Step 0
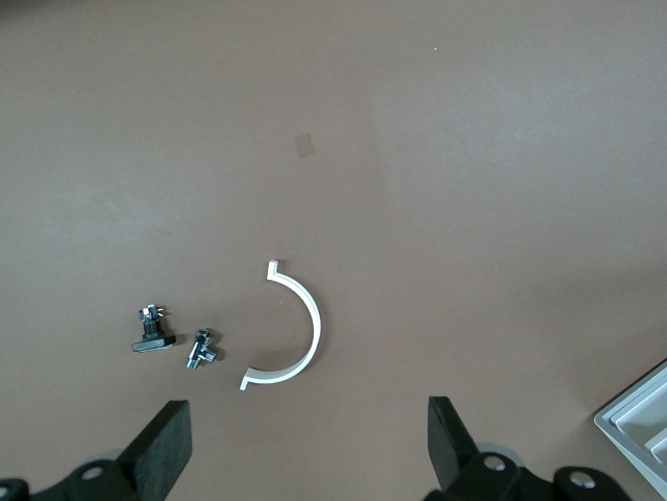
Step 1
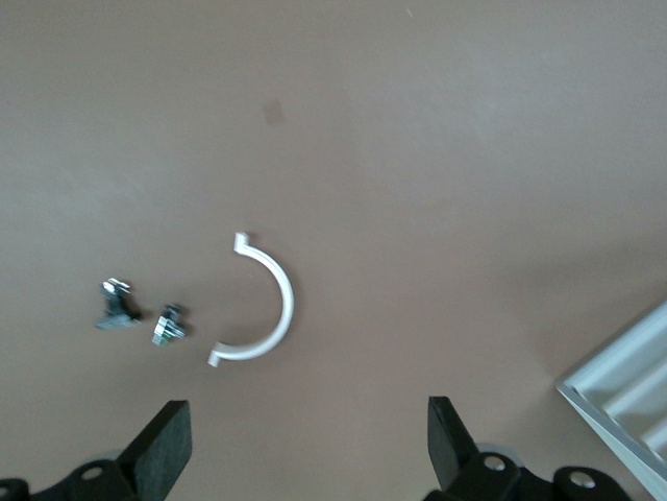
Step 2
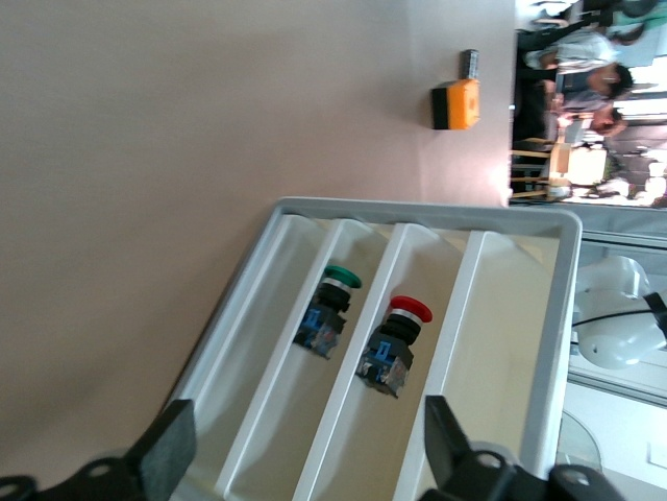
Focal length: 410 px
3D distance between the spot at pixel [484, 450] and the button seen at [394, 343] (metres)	0.208
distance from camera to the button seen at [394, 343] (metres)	0.317
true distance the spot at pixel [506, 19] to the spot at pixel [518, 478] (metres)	1.312
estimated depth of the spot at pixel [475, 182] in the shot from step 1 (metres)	0.547
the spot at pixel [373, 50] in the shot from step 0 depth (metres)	0.538
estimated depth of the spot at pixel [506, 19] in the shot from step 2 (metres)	1.116
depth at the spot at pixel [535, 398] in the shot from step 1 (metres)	0.599
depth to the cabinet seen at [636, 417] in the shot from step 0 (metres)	0.541
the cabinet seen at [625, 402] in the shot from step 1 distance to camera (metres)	0.500
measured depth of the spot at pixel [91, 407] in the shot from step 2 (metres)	0.301
